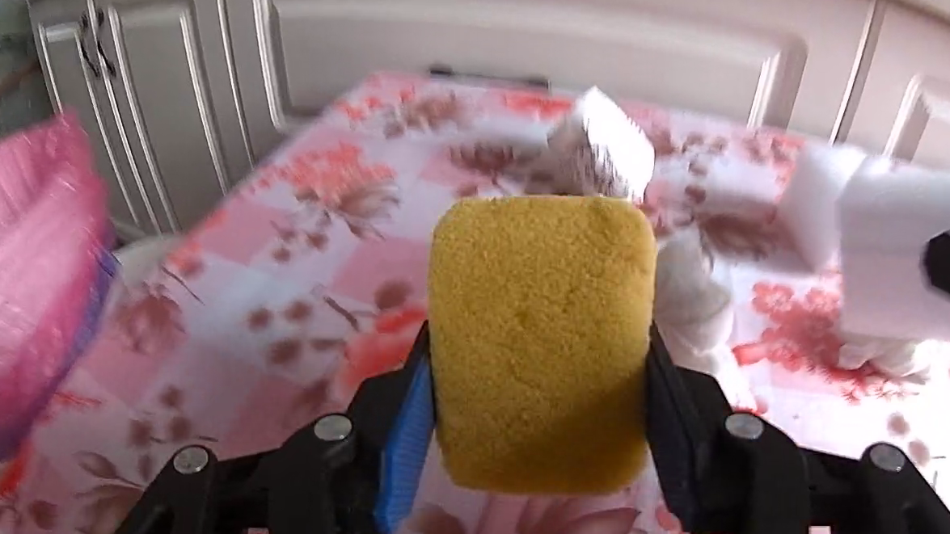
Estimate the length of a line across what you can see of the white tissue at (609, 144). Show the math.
Actual size ≈ 6.8 cm
Edge pixels: (548, 137), (652, 149)
Size in pixels = √((652 − 548)² + (149 − 137)²) = 105 px
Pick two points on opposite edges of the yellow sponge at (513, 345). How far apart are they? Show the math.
Actual size ≈ 4.5 cm
Edge pixels: (431, 345), (648, 345)
Size in pixels = 648 − 431 = 217 px
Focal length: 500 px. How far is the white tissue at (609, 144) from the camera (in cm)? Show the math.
Distance = focal length × actual size / size in pixels = 500 × 6.8 / 105 = 32.4 cm
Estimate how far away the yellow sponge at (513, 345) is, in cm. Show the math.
Distance = focal length × actual size / size in pixels = 500 × 4.5 / 217 = 10.4 cm
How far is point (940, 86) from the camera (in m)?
0.380
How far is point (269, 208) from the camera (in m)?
0.296
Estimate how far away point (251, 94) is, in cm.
58.1
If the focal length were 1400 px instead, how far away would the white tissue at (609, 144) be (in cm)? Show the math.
Distance = focal length × actual size / size in pixels = 1400 × 6.8 / 105 = 90.7 cm
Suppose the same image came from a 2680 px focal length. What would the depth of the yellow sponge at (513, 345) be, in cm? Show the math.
Distance = focal length × actual size / size in pixels = 2680 × 4.5 / 217 = 55.6 cm
